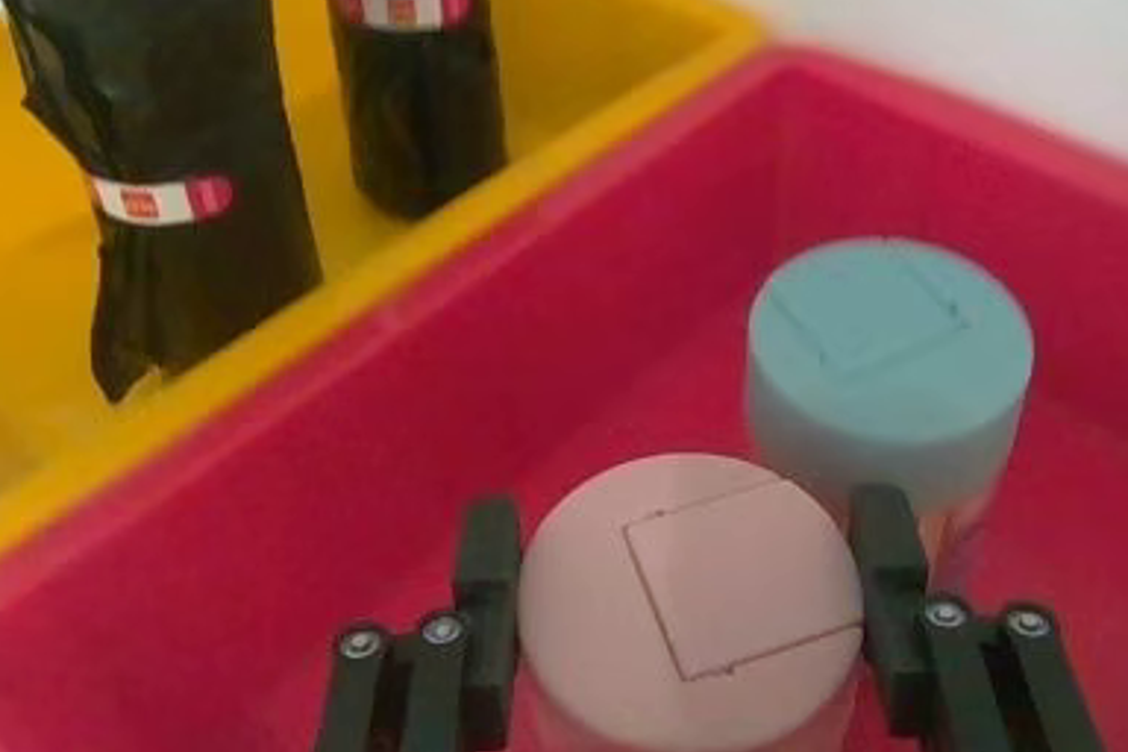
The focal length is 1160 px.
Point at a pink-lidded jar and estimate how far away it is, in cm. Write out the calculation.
Location: (691, 594)
Opposite edges: (521, 612), (861, 607)
Size in the image = sqrt((861 - 521)^2 + (612 - 607)^2) = 340 px
Physical size ≈ 4.5 cm
Distance from the camera = focal length * physical size / size in the image = 1160 * 4.5 / 340 = 15.4 cm
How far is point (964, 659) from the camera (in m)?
0.137
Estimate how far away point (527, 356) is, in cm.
26.3
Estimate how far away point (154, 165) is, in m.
0.236
